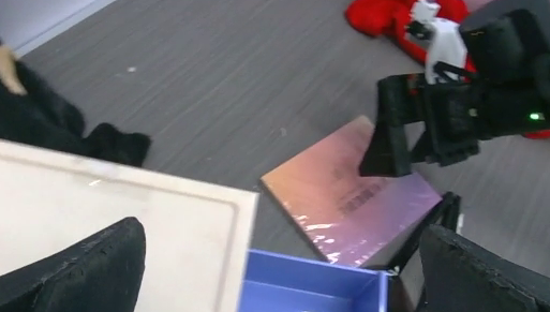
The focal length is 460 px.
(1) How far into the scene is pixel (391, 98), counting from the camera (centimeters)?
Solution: 46.0 centimeters.
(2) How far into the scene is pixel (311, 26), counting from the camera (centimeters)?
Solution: 70.9 centimeters.
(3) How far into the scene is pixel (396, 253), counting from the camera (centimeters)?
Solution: 53.1 centimeters.
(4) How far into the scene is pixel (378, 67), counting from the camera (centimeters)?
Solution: 68.6 centimeters.
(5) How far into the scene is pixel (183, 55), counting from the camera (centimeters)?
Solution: 63.8 centimeters.
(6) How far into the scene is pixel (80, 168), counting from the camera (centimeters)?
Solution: 27.1 centimeters.
